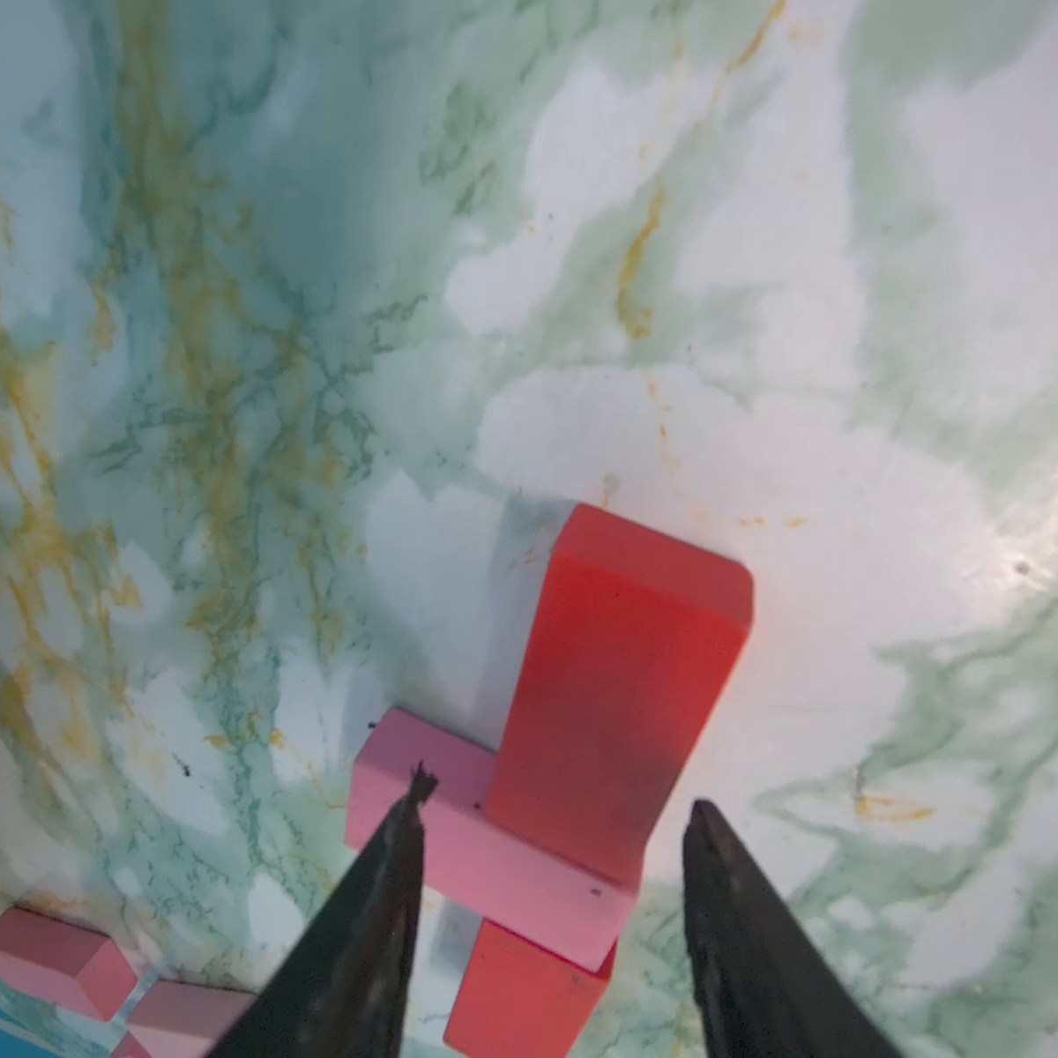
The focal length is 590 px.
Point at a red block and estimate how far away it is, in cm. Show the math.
Position in the image: (528, 997)
Edges: (462, 985), (590, 1016)
Apparent size = sqrt((590 - 462)^2 + (1016 - 985)^2) = 132 px
Real size: about 3.0 cm
Distance from the camera = focal length * real size / apparent size = 590 * 3.0 / 132 = 13.4 cm
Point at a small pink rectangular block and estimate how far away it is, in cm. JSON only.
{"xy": [182, 1019], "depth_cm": 21.4}
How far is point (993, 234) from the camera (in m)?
0.069
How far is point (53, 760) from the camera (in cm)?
18.7
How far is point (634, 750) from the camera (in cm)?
9.3
